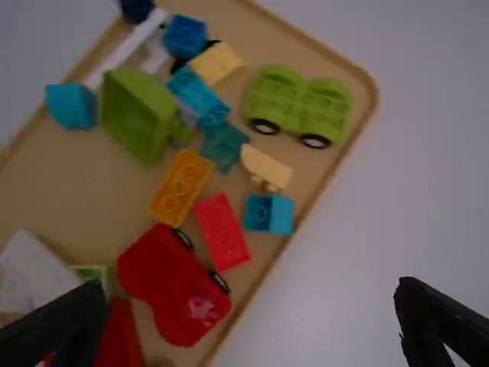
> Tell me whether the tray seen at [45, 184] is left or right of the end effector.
left
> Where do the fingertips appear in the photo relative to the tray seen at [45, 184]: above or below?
below
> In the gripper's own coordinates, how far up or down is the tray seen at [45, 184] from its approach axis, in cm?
down 5 centimetres
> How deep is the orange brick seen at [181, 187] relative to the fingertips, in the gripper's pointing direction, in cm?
16 centimetres
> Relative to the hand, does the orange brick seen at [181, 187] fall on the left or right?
left
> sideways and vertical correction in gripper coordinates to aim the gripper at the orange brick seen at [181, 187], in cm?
left 6 centimetres / down 4 centimetres
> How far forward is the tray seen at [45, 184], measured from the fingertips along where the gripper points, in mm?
182 millimetres
